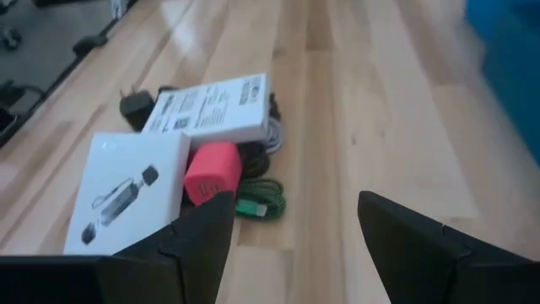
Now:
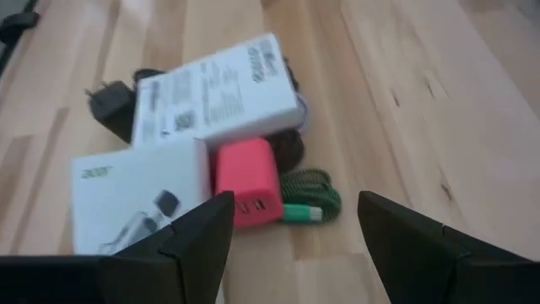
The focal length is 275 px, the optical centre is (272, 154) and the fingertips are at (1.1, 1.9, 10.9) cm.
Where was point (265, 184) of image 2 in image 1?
[221, 171]
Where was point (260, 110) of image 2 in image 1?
[235, 123]
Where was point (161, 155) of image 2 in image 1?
[157, 142]
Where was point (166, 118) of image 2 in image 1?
[170, 120]
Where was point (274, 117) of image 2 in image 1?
[244, 130]
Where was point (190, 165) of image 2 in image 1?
[173, 151]
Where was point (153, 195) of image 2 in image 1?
[141, 167]
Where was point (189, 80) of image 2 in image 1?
[195, 97]
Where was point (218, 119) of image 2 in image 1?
[205, 125]
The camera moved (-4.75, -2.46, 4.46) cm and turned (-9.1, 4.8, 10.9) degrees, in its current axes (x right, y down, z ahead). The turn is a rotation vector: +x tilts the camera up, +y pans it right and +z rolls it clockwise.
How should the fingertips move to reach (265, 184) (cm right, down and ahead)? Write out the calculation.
In image 1: (221, 171)
Lens distortion: small
Corrected for the turn = (221, 171) rotated by (9.1, -4.8, -10.9) degrees = (197, 139)
Shift in x = 197 - 265 = -68 px
Pixels from centre = 197 - 272 = -75 px
Depth = (focal length * move right - pixels from centre * move ahead) / shift = (275 * (-4.75) - (-75) * 4.46) / (-68) = (-1306.25 - (-334.5)) / (-68) = -971.75 / (-68) = 14.3 cm
Right of the camera = (x - centre x) * depth / focal length = (265 - 272) * 14.3 / 275 = -0.4 cm
Down from the camera = (y - centre y) * depth / focal length = (184 - 154) * 14.3 / 275 = 1.6 cm
From the fingertips = (right, down, depth) - fingertips = (-0.4, 1.6, 14.3) - (1.1, 1.9, 10.9) = (-1.5, -0.3, 3.4) cm
Is that point where the fingertips would close? no
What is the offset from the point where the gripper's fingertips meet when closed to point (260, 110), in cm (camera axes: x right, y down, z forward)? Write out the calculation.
In image 1: (235, 123)
Lens distortion: small
Corrected for the turn = (235, 123) rotated by (9.1, -4.8, -10.9) degrees = (200, 87)
Shift in x = 200 - 260 = -60 px
Pixels from centre = 200 - 272 = -72 px
Depth = (focal length * move right - pixels from centre * move ahead) / shift = (275 * (-4.75) - (-72) * 4.46) / (-60) = (-1306.25 - (-321.12)) / (-60) = -985.13 / (-60) = 16.4 cm
Right of the camera = (x - centre x) * depth / focal length = (260 - 272) * 16.4 / 275 = -0.7 cm
Down from the camera = (y - centre y) * depth / focal length = (110 - 154) * 16.4 / 275 = -2.6 cm
From the fingertips = (right, down, depth) - fingertips = (-0.7, -2.6, 16.4) - (1.1, 1.9, 10.9) = (-1.8, -4.5, 5.5) cm
Is that point where the fingertips would close? no
